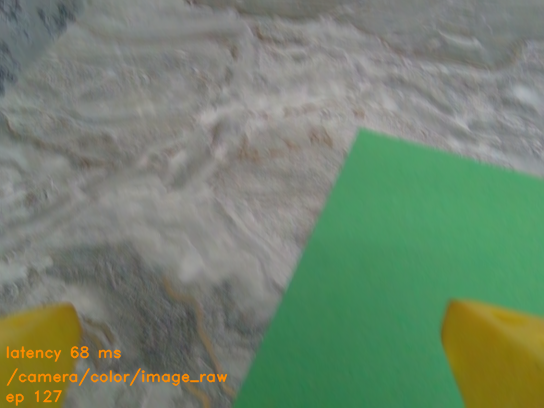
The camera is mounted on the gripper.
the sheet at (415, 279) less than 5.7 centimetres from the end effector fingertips nope
